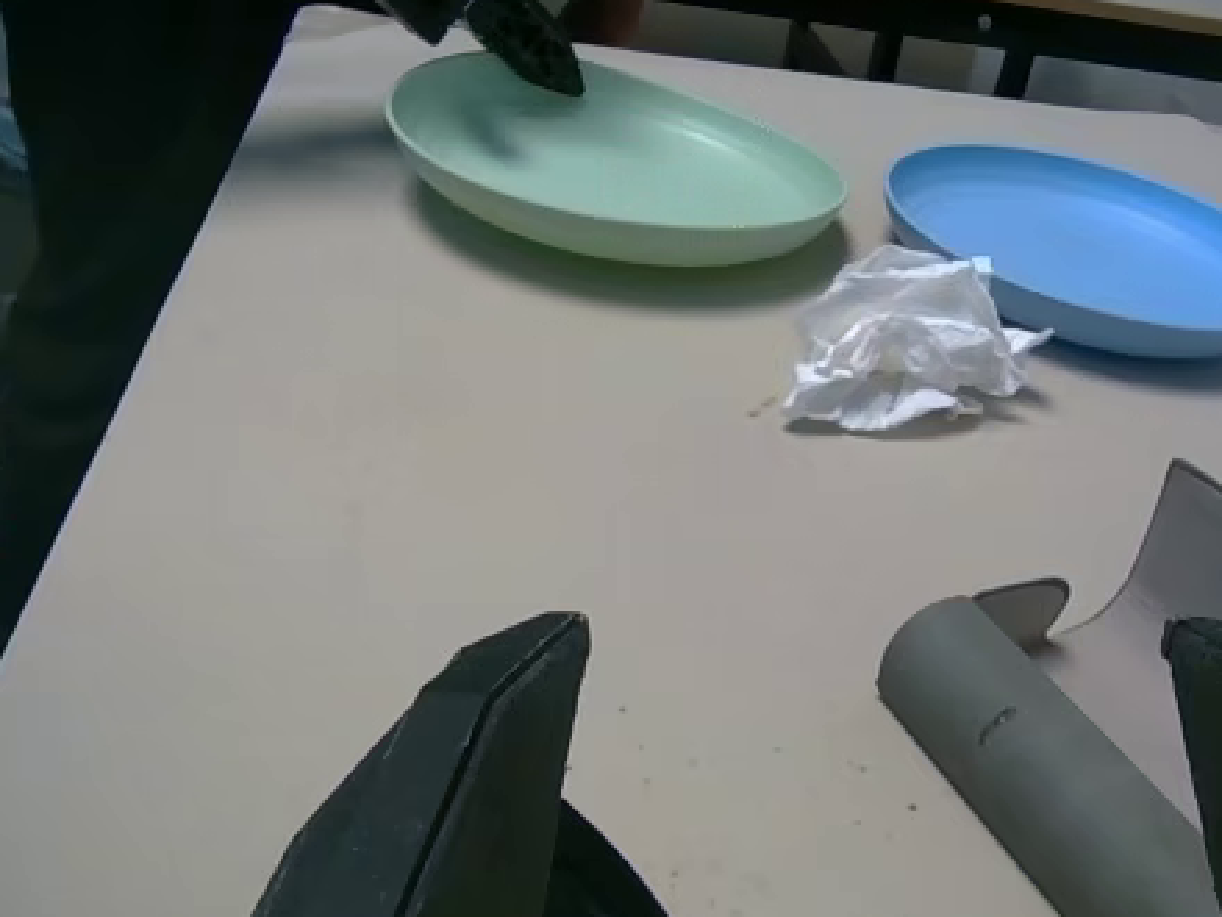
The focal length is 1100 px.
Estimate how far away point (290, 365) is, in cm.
31.8
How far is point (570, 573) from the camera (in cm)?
27.3
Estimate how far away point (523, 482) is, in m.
0.298
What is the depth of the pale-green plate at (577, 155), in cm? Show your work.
Physical span ≈ 18.3 cm
Edge pixels: (395, 92), (812, 238)
Span in the image = √((812 − 395)² + (238 − 92)²) = 442 px
Distance = focal length × physical span ÷ span in the image = 1100 × 18.3 ÷ 442 = 45.5 cm
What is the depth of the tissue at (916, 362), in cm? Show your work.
Physical span ≈ 5.5 cm
Edge pixels: (908, 421), (933, 257)
Span in the image = √((933 − 908)² + (421 − 257)²) = 166 px
Distance = focal length × physical span ÷ span in the image = 1100 × 5.5 ÷ 166 = 36.4 cm
